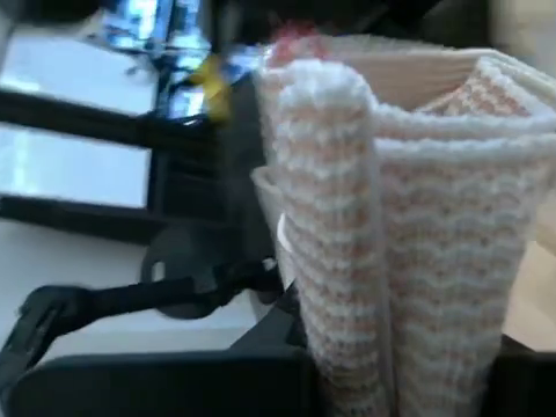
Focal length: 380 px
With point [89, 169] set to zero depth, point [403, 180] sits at -239.1 cm.
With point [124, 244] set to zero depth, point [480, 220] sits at -272.8 cm.
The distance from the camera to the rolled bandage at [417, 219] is 5.9 cm.
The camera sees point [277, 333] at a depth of 6.5 cm.
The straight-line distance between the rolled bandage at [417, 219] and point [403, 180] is 0.7 cm.
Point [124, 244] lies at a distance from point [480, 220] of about 295.8 cm.
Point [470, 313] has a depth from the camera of 5.9 cm.
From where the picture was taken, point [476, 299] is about 5.9 cm away.
